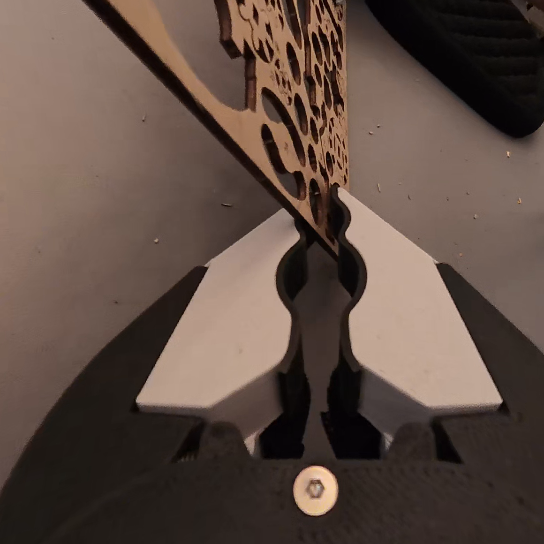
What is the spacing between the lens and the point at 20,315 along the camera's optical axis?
12.1 cm

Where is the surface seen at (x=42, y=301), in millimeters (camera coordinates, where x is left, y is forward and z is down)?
(65, 123, 7)

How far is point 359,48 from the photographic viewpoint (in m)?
0.201

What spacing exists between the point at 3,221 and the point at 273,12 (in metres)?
0.098

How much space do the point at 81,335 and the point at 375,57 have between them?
8.01 inches

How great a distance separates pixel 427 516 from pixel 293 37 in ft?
0.389

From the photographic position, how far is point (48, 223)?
0.416 feet

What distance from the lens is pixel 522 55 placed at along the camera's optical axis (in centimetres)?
24.8

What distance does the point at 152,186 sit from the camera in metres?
0.141

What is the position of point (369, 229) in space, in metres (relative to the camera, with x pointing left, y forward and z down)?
(-0.029, 0.105, -0.013)

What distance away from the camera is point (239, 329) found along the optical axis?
82mm

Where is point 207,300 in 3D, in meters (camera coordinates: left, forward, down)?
(0.014, 0.090, 0.006)

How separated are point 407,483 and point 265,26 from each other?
0.327ft

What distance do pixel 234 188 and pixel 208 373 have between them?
95 millimetres

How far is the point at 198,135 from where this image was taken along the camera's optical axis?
0.497ft

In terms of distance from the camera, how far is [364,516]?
1.99 inches

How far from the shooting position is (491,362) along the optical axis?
6.8 cm
